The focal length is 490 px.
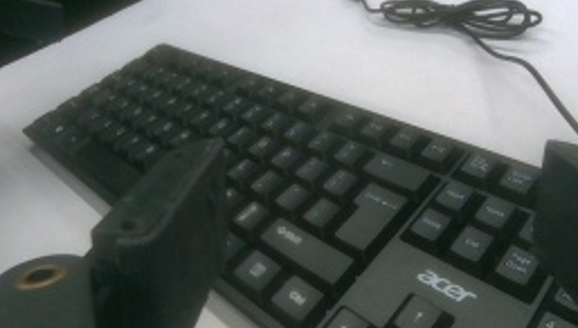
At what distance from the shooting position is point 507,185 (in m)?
0.204

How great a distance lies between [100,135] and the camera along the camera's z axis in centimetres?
33.0

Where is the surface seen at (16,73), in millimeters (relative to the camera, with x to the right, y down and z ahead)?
(-261, -89, 493)

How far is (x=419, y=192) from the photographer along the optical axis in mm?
216

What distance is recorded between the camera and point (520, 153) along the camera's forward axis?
24.6 cm

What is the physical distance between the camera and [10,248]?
0.296 meters

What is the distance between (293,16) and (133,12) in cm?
20.9

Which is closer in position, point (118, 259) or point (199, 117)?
point (118, 259)

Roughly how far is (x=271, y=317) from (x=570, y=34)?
279 mm

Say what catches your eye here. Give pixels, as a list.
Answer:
- coiled cable [468,12]

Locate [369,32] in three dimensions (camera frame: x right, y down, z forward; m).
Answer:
(0.066, -0.107, 0.389)

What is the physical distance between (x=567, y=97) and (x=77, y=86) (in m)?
0.384

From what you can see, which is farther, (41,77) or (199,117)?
(41,77)

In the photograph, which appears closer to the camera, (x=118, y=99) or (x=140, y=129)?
(x=140, y=129)

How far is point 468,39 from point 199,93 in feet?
0.647

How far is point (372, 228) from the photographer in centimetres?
20.9

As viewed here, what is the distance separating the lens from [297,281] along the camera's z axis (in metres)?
0.200

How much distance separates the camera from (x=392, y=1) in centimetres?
39.6
